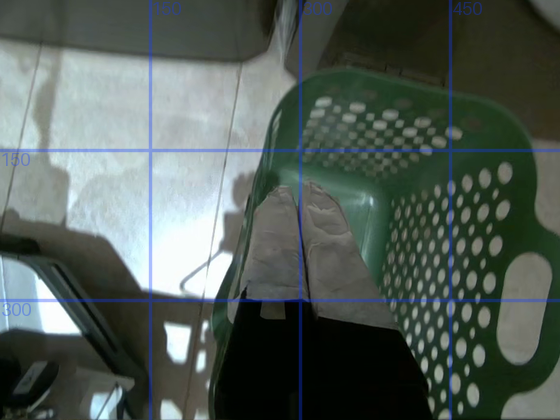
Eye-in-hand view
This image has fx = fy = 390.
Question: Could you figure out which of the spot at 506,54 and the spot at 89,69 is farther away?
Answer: The spot at 89,69.

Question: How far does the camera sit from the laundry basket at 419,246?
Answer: 579 millimetres.

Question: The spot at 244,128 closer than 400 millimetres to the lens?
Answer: No.

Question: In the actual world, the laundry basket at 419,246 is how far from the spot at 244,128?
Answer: 351 millimetres.

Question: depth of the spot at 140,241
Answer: 645 millimetres.

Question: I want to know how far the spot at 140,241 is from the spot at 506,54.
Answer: 592 millimetres.

